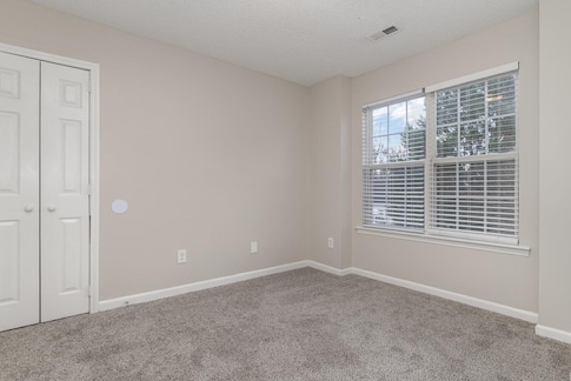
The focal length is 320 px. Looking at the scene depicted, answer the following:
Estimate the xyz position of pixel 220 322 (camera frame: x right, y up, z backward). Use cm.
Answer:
(-51, -107, -264)

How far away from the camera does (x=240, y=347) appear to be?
7.26 feet

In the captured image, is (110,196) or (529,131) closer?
(529,131)

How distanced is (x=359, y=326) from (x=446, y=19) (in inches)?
105

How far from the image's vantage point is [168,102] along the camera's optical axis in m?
3.32

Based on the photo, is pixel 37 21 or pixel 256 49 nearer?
pixel 37 21

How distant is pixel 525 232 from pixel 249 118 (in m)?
3.07

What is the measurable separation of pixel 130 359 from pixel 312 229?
2.70 meters

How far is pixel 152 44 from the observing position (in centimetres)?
323

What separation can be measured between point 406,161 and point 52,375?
3366 mm

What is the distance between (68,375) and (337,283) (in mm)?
2456

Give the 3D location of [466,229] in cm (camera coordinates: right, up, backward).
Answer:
(174, -38, -288)

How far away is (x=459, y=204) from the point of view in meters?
2.93

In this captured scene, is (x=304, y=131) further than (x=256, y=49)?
Yes

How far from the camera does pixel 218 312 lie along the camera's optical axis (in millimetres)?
2863

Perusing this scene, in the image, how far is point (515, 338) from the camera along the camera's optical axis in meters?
2.15

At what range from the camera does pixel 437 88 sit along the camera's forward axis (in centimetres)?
307

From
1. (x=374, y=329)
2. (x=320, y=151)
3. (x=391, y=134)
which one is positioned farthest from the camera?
(x=320, y=151)

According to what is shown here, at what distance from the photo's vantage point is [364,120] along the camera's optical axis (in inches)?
154

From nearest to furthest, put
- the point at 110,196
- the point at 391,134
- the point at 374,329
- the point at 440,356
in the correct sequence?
the point at 440,356, the point at 374,329, the point at 110,196, the point at 391,134

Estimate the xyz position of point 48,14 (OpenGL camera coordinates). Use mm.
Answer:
(-1905, 1433, -2766)

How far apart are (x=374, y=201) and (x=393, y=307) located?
4.54 ft

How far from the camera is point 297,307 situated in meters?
2.92
